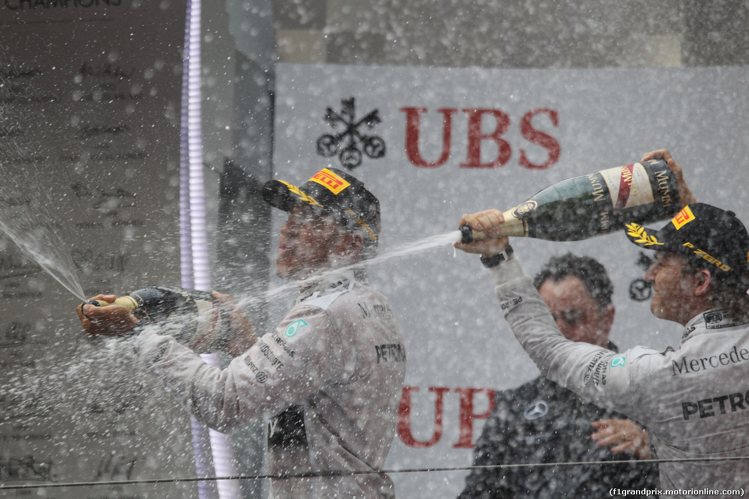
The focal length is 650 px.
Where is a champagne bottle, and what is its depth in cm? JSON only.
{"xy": [593, 205], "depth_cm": 150.0}
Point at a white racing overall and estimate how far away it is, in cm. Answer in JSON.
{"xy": [306, 389], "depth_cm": 134.2}
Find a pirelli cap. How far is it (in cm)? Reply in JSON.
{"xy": [329, 198], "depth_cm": 153.4}
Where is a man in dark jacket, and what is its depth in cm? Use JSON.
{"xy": [561, 409], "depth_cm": 159.1}
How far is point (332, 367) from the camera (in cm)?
135.8
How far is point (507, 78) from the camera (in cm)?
165.9
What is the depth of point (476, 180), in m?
1.591
